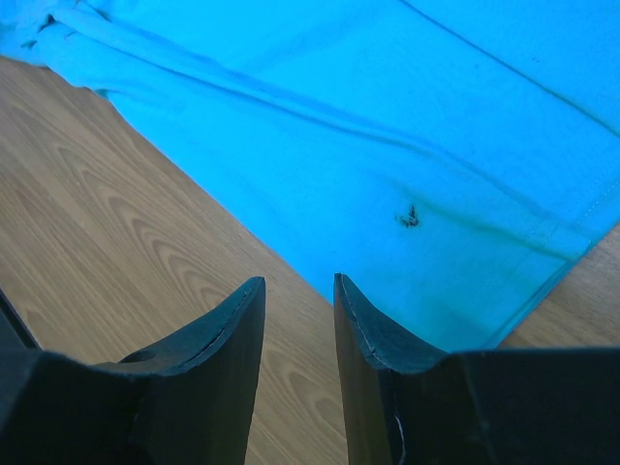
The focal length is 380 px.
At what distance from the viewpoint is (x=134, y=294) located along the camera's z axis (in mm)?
312

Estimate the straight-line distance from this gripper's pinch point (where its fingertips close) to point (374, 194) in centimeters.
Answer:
8.5

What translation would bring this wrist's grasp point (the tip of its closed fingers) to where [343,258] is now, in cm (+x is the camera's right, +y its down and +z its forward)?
(2.3, -0.6, 7.2)

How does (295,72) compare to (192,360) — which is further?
(295,72)

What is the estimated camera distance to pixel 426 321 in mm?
199

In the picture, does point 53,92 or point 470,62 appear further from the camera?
point 53,92

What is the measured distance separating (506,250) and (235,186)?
0.167 m

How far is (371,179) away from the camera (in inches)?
8.34

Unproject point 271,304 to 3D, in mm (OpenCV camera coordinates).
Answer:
(-26, 45, 247)

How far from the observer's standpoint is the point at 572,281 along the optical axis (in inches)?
6.66

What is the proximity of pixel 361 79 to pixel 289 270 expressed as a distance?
12.0 centimetres

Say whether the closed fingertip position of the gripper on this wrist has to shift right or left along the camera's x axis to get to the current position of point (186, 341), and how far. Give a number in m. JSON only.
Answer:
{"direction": "left", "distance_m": 0.023}

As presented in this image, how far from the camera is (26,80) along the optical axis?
0.384m

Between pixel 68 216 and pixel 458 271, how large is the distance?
13.56 inches

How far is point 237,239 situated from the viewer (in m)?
0.259

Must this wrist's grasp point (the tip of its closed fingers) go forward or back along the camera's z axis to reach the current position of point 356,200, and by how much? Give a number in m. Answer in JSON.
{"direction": "forward", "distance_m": 0.067}

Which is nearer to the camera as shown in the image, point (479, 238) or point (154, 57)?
point (479, 238)

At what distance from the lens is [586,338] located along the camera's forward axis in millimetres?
167

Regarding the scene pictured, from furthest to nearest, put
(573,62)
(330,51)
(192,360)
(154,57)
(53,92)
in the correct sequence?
(53,92) → (154,57) → (330,51) → (573,62) → (192,360)

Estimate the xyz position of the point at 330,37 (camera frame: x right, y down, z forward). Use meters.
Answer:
(0.011, -0.115, 0.220)

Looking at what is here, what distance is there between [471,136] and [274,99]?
4.71 inches

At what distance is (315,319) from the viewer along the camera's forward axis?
0.764ft

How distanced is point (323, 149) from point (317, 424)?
167mm

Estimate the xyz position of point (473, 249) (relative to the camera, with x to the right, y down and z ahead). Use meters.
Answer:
(0.079, 0.007, 0.188)

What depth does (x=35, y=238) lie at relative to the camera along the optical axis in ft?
1.259

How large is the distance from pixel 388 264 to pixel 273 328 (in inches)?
3.49

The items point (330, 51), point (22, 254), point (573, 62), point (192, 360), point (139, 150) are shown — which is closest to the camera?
point (192, 360)
